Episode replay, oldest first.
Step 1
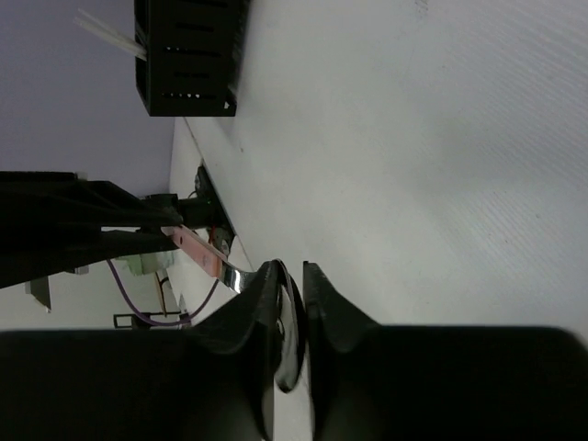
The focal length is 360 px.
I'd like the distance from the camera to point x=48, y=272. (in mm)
Estimated at 225mm.
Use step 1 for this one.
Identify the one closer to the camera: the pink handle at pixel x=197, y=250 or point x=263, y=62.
The pink handle at pixel x=197, y=250, it seems.
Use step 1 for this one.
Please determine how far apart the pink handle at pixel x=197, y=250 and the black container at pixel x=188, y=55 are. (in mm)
My estimate is 367mm.
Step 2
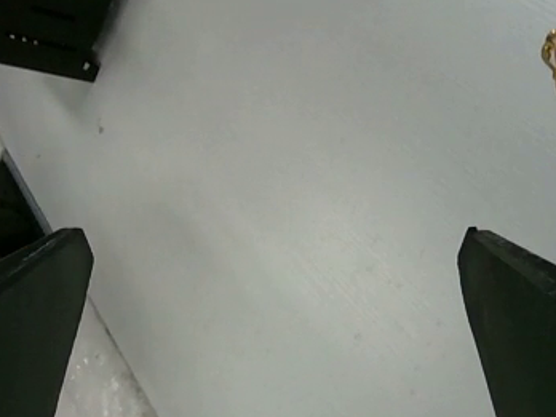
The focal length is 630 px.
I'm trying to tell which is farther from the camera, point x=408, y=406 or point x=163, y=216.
point x=163, y=216
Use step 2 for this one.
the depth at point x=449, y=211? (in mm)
Close to 422mm.
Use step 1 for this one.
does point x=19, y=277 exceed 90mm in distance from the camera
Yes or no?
yes
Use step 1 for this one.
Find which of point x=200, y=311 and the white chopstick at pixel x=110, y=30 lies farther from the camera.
It would be point x=200, y=311.
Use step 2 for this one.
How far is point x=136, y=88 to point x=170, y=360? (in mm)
I get 267mm.
